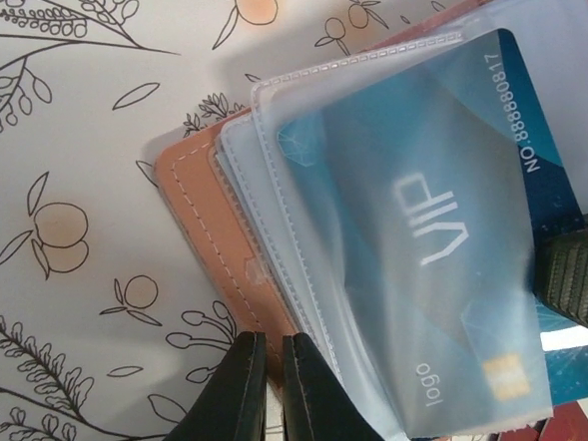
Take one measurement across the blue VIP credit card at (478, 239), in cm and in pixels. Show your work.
Real size ~ 5.4 cm
Edge pixels: (346, 290), (575, 203)
Apparent size = sqrt((575 - 346)**2 + (290 - 203)**2) = 245 px
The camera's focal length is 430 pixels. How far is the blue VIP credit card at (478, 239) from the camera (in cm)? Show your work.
Depth = focal length * real size / apparent size = 430 * 5.4 / 245 = 9.5 cm
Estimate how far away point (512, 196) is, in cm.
9.5
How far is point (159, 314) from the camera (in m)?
0.090
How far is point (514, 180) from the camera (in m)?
0.094
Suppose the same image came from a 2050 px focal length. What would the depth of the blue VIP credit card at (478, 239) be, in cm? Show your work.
Depth = focal length * real size / apparent size = 2050 * 5.4 / 245 = 45.2 cm
